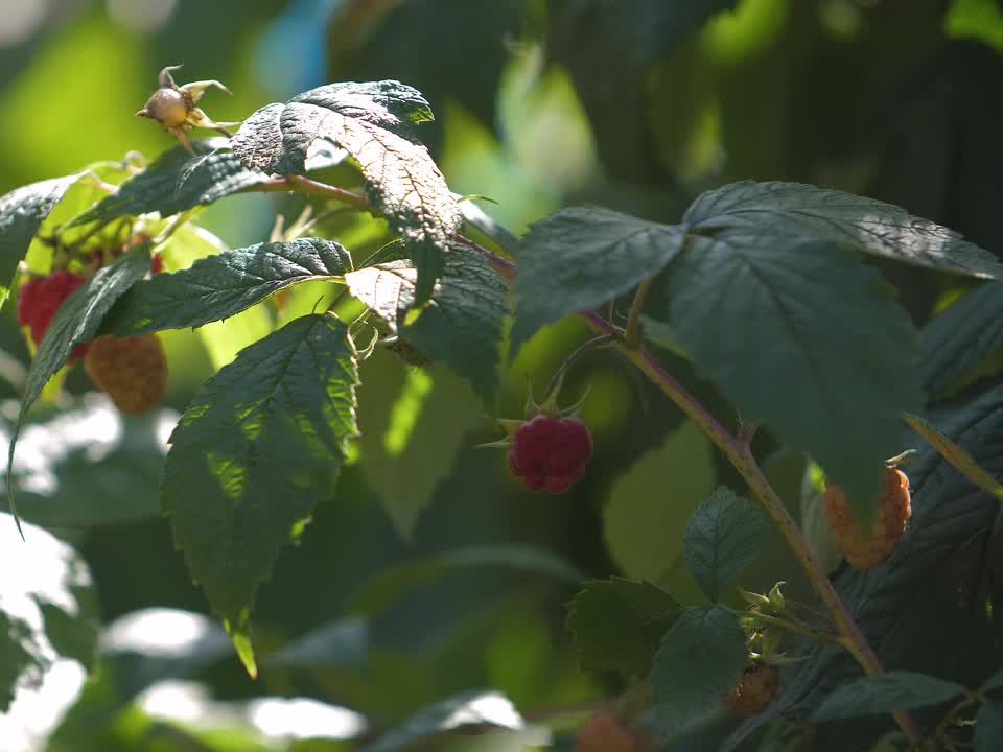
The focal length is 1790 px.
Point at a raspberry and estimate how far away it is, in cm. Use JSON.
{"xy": [882, 521], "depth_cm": 33.3}
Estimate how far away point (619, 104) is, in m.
0.491
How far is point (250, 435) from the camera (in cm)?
29.5
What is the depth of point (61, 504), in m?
0.493
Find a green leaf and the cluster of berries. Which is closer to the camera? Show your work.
Green leaf: at (258, 460), depth ≈ 29.3 cm
Cluster of berries: at (105, 352), depth ≈ 37.5 cm
Compare the depths: 29.3 < 37.5
Closer: green leaf
